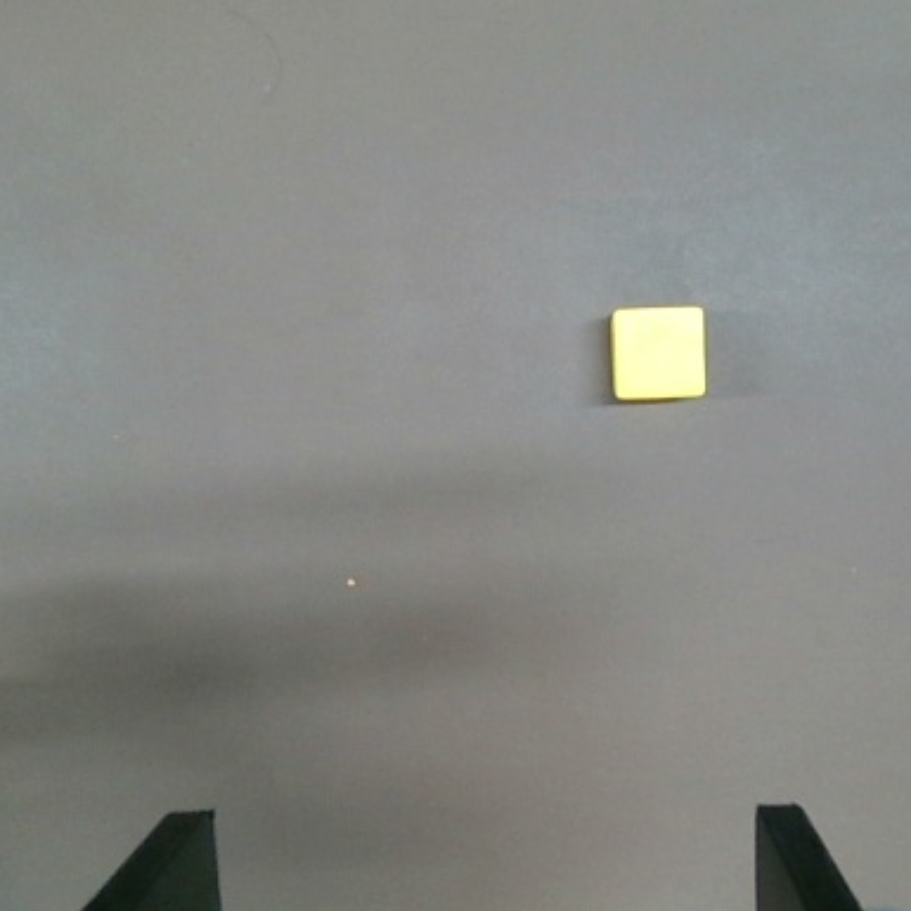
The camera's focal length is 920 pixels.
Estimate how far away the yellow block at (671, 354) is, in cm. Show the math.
True size ≈ 5.3 cm
Endpoints: (609, 354), (706, 354)
Apparent size = 706 - 609 = 97 px
Distance = focal length * true size / apparent size = 920 * 5.3 / 97 = 50.3 cm
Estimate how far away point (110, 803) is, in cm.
60.8
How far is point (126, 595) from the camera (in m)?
0.587
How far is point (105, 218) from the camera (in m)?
0.554
